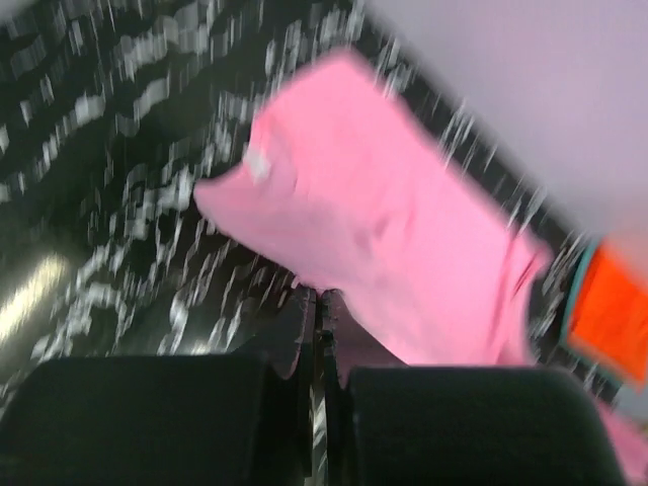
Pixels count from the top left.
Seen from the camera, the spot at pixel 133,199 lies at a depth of 42.5 centimeters.
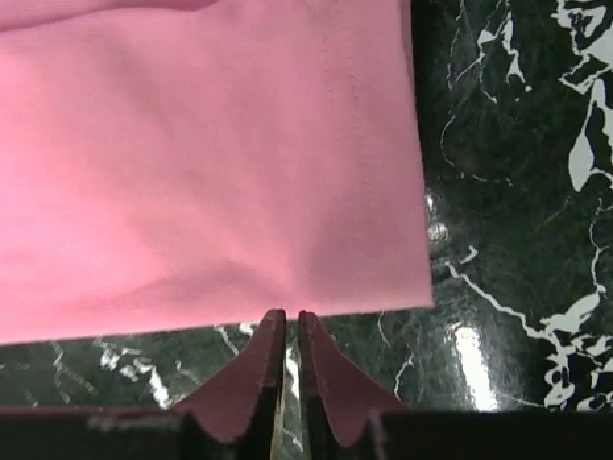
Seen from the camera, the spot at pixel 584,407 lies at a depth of 19.2 centimeters.
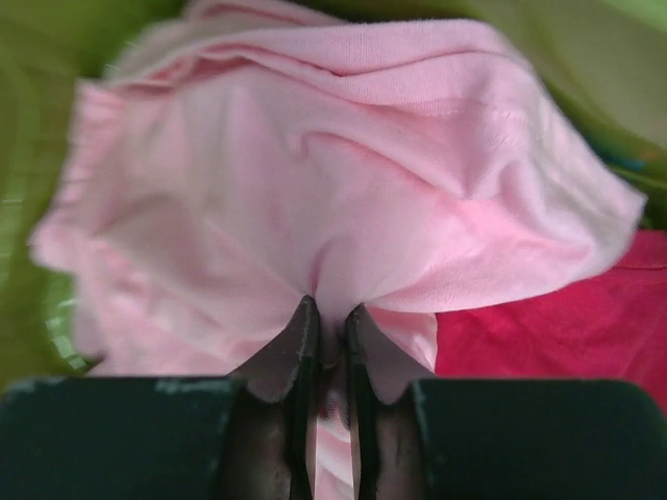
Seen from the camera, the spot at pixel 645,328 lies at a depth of 19.9 centimeters.
